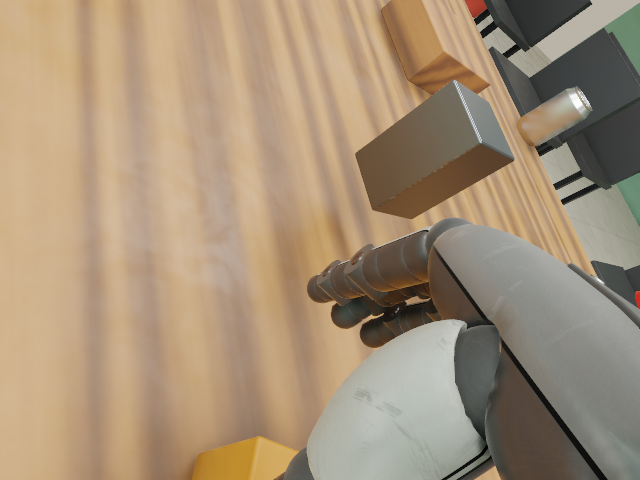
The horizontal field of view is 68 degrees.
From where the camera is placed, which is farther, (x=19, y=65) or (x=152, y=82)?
(x=152, y=82)

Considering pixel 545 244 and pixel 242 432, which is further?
pixel 545 244

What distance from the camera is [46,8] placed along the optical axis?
0.278m

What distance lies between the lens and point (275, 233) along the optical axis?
0.328 m

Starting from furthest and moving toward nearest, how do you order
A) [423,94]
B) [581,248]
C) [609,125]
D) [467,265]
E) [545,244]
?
[609,125] > [581,248] > [545,244] > [423,94] > [467,265]

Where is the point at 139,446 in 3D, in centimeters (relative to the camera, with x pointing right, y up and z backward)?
(-7.9, -9.1, -20.9)

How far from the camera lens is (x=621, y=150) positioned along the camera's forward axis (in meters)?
3.070

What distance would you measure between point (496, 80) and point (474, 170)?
2.538 feet

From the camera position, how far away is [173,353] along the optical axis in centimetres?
23.9

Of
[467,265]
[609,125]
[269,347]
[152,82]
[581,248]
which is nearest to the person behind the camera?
[467,265]

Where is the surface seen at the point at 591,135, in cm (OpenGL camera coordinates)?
(183.0, 70.4, -320.5)

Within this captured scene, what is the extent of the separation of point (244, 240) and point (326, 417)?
8.98 inches

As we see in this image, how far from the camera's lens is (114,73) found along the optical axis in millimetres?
292

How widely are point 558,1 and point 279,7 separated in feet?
11.191

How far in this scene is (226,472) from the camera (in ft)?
0.652

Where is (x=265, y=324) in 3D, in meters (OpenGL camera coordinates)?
(-0.033, -0.051, -0.288)

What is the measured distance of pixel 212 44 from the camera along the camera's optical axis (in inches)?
14.67

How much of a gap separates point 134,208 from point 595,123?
276.3cm

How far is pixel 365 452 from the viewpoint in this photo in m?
0.077

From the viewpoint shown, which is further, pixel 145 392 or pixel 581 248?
pixel 581 248

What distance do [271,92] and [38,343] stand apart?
0.272 m

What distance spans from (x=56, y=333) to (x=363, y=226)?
0.257m

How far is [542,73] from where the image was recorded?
2.679m
